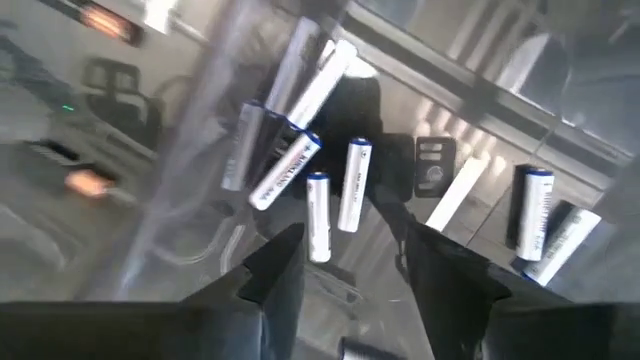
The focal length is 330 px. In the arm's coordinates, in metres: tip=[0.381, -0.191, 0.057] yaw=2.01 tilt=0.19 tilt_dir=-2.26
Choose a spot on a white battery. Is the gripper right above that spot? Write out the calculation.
White battery: at (358, 155)
Going straight down, the gripper lands at: (356, 200)
Gap right in the picture ≈ 0.000 m
Gap up in the picture ≈ 0.022 m
Picture right, in the arm's axes = (cos(yaw), sin(yaw)) = (cos(2.01), sin(2.01)) = (-0.425, 0.905)
Picture up, in the arm's axes = (-sin(yaw), cos(yaw)) = (-0.905, -0.425)
Move = gap right * picture right + gap up * picture up = 0.000 * (-0.425, 0.905) + 0.022 * (-0.905, -0.425) = (-0.020, -0.009) m
New position = tip + move = (0.381, -0.191) + (-0.020, -0.009) = (0.361, -0.200) m
Length of the move = sqrt((-0.020)^2 + (-0.009)^2) = 0.022 m
Lined up (within 0.02 m)? 0.022 >= 0.02, so no
